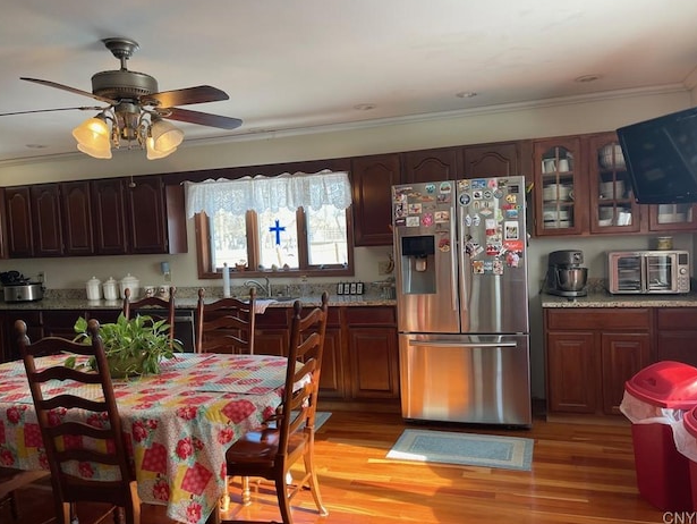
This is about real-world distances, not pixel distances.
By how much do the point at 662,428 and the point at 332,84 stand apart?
267cm

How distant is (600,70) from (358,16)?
6.00 feet

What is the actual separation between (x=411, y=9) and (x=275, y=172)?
229cm

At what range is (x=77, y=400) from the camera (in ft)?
5.83

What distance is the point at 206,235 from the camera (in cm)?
484

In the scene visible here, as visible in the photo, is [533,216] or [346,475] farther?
[533,216]

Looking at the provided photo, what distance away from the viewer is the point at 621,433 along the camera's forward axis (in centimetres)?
329

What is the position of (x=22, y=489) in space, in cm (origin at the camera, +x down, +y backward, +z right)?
(132, -289, -190)

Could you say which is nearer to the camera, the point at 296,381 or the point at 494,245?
the point at 296,381

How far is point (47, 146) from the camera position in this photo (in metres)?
4.78

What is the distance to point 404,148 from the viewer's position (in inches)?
167

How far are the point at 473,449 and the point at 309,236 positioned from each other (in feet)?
7.62

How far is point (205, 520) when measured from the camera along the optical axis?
5.86ft

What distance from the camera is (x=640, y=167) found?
267 centimetres

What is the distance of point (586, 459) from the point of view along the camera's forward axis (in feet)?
9.61

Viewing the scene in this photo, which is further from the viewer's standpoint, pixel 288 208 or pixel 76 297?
pixel 76 297

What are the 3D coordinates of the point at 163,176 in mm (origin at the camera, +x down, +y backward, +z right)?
(-787, -4568, -1699)

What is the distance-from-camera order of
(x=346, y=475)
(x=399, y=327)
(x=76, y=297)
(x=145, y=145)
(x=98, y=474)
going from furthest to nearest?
(x=76, y=297)
(x=399, y=327)
(x=346, y=475)
(x=145, y=145)
(x=98, y=474)

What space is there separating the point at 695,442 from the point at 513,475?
1125 mm

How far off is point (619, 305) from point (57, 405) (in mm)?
3238

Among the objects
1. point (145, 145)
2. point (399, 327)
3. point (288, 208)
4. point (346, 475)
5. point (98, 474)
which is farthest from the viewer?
point (288, 208)

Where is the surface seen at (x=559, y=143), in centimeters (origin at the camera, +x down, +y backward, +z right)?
(-88, -367, 156)

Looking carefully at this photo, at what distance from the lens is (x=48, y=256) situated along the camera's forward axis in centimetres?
496
